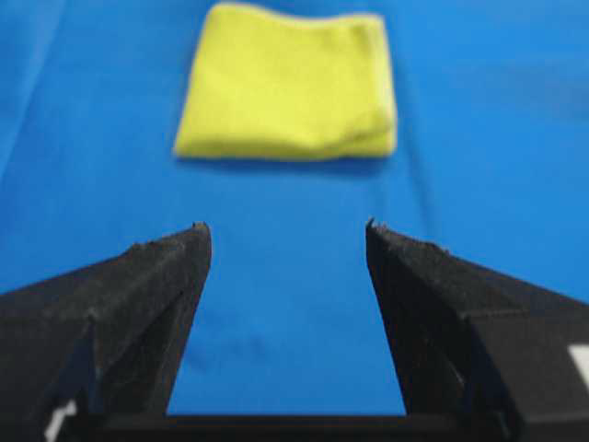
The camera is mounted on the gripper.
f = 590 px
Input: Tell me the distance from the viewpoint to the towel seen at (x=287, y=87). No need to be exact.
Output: The towel seen at (x=287, y=87) sits about 41 centimeters away.
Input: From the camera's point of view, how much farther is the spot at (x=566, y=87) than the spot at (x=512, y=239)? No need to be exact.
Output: Around 6 centimeters deeper.
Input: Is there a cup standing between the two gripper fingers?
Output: No, there is no cup between the gripper fingers.
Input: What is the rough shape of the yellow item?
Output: It is roughly rectangular, with somewhat uneven edges.
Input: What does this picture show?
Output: A yellow piece that looks like folded cloth lies on a blue surface, with two dark gripper fingers reaching in from the bottom corners.
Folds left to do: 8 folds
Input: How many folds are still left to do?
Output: There are 8 folds left to do.
